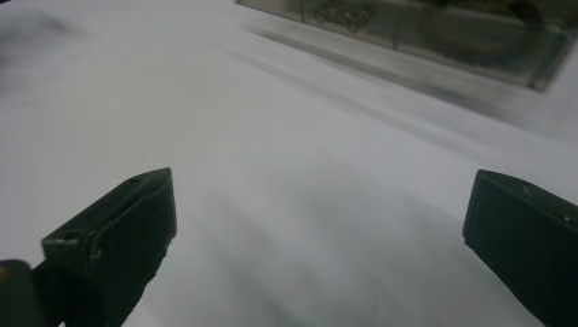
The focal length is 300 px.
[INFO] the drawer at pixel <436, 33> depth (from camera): 15.5 cm
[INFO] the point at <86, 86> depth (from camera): 25.9 cm
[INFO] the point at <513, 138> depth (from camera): 16.7 cm
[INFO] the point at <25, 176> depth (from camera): 19.6 cm
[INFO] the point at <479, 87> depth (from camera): 19.8 cm
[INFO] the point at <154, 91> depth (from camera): 24.0 cm
